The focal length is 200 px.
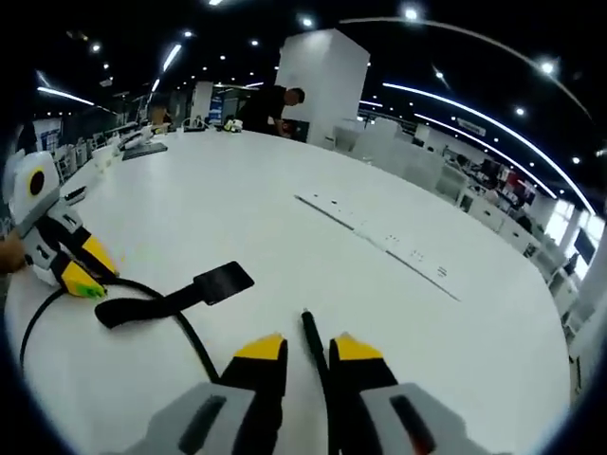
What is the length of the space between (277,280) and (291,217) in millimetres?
120

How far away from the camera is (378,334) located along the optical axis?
0.464 feet

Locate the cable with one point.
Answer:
(194, 343)

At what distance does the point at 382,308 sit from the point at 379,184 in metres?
0.476

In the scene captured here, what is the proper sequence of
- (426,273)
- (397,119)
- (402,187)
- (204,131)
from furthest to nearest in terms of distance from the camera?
(397,119) → (204,131) → (402,187) → (426,273)

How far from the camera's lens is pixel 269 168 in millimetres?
475

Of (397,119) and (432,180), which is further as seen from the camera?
(397,119)

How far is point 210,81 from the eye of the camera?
4.143 metres

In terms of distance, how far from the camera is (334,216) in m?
0.296

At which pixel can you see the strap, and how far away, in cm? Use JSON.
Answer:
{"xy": [220, 282], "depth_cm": 15.7}

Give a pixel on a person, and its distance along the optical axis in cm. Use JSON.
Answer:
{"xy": [270, 104], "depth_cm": 184.3}

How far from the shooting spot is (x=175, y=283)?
143 millimetres

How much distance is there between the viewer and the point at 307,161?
2.028 feet

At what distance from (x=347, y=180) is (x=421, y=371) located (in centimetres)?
46.5

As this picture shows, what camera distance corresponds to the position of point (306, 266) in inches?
7.73

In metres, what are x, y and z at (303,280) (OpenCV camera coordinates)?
(-0.002, 0.036, 0.180)

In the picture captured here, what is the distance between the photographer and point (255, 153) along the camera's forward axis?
62.3 centimetres

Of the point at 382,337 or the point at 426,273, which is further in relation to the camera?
the point at 426,273

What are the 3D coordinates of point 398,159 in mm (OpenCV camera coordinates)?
(439, -384, 811)

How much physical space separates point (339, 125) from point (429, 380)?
9.010ft
